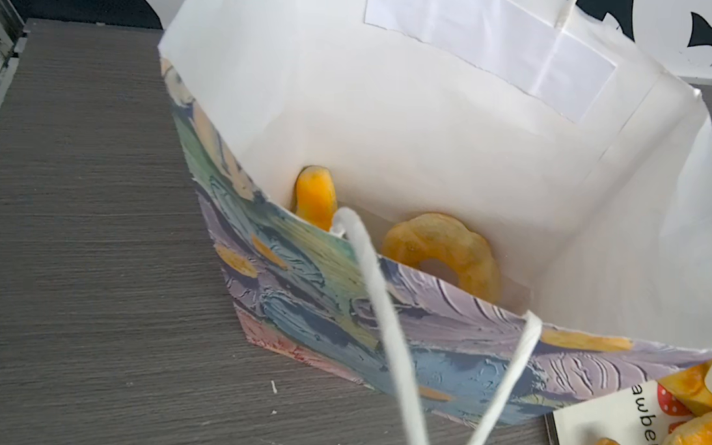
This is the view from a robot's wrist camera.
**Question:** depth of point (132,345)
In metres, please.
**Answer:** 0.380 metres

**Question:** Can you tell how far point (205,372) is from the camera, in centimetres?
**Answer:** 37.0 centimetres

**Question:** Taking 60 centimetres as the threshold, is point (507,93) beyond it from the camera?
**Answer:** no

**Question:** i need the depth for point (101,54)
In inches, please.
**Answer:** 21.2 inches

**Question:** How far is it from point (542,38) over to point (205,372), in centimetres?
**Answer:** 32.8 centimetres

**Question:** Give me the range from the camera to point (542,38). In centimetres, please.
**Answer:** 21.5 centimetres

